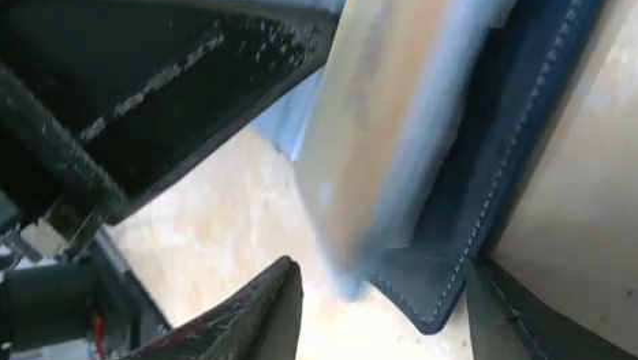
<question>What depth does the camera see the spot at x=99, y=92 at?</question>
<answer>167 mm</answer>
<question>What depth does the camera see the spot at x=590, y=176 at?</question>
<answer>120 mm</answer>
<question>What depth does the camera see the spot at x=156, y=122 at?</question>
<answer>172 mm</answer>
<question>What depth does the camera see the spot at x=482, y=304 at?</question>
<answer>127 mm</answer>
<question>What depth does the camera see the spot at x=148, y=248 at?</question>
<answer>403 mm</answer>
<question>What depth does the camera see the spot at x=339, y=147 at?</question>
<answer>166 mm</answer>
